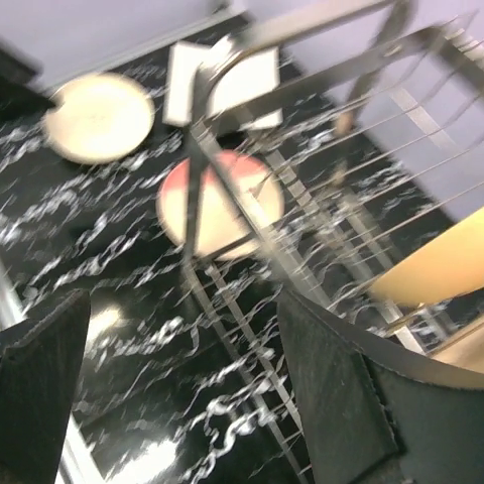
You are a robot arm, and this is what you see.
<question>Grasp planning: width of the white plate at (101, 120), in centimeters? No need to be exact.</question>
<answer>Approximately 21 centimeters.</answer>
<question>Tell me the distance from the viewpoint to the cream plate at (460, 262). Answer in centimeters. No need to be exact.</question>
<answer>The camera is 18 centimeters from the cream plate at (460, 262).</answer>
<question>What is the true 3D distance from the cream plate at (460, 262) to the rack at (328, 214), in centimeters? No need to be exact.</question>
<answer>Approximately 52 centimeters.</answer>
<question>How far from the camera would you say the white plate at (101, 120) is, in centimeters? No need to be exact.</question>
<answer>Roughly 75 centimeters.</answer>
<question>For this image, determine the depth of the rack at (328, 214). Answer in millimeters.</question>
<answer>The rack at (328, 214) sits about 673 millimeters away.</answer>
